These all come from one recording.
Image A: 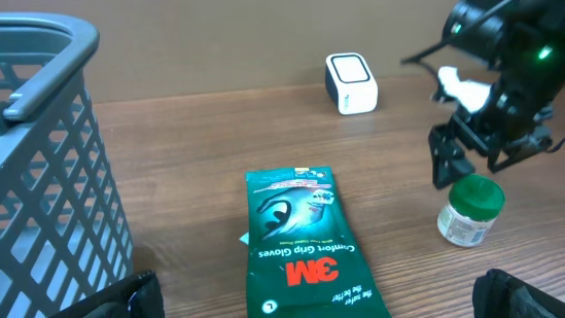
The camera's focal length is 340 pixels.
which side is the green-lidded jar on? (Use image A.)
Right
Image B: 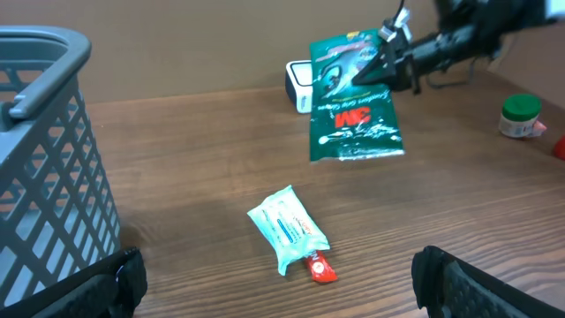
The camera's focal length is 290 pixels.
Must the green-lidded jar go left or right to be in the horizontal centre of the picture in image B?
Left
